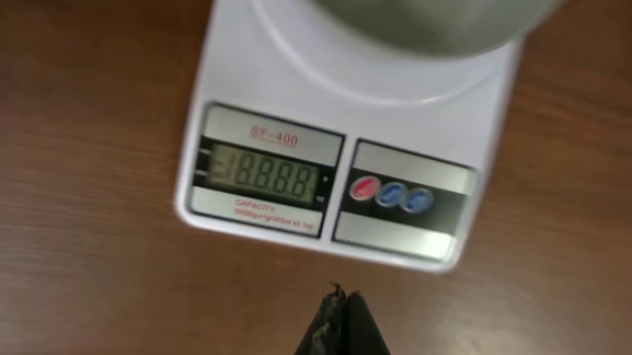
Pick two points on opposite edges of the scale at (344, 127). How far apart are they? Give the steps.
Actual size: about 15.5 cm
Edges: (192, 96), (490, 163)
Size in the image = sqrt((490 - 192)^2 + (163 - 96)^2) = 305 px
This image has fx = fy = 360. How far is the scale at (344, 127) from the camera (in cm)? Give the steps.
Depth = focal length * actual size / size in the image = 360 * 15.5 / 305 = 18.3 cm
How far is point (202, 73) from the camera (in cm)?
16.4
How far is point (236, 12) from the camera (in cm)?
16.3
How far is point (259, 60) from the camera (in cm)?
16.7
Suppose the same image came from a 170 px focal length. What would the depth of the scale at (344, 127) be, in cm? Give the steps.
Depth = focal length * actual size / size in the image = 170 * 15.5 / 305 = 8.6 cm
